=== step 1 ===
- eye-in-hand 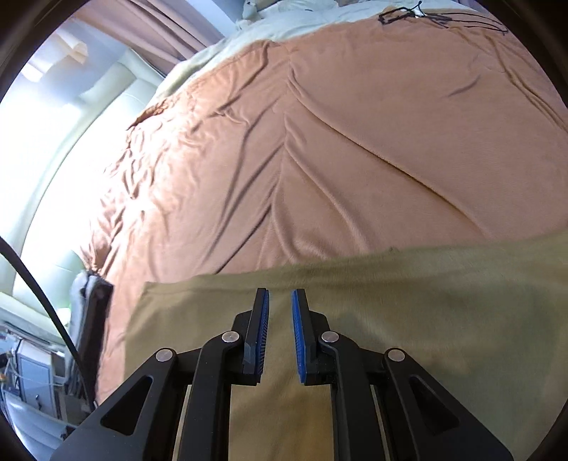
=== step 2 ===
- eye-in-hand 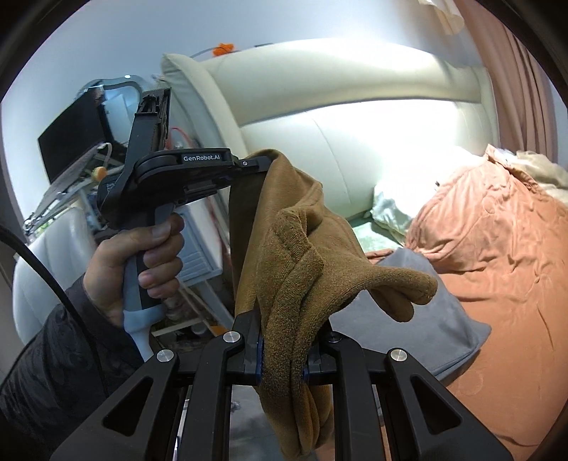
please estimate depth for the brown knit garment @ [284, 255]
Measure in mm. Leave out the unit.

90

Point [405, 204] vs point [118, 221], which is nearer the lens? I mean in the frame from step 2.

point [118, 221]

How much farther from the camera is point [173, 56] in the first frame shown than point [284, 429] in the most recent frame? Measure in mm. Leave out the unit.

887

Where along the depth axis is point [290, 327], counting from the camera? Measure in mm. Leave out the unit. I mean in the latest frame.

79

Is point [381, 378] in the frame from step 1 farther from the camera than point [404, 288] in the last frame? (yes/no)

No

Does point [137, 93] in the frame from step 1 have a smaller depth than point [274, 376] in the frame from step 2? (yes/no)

No

